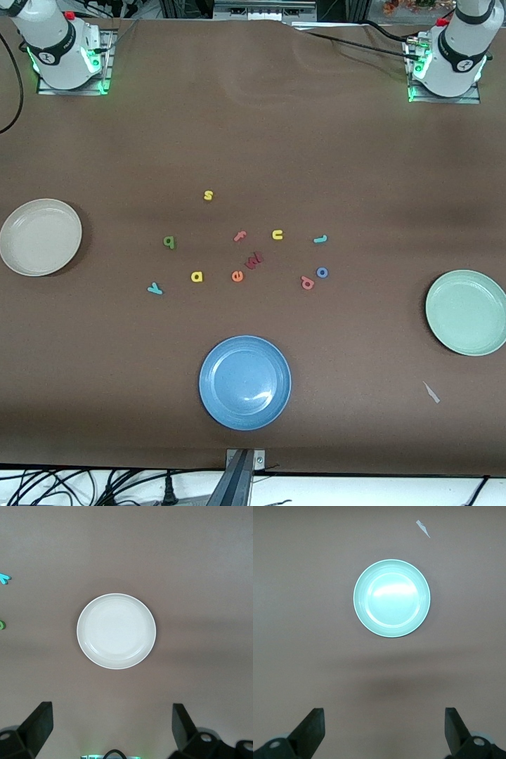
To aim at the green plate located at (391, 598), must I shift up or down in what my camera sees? up
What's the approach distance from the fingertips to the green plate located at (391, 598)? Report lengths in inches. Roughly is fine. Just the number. 15
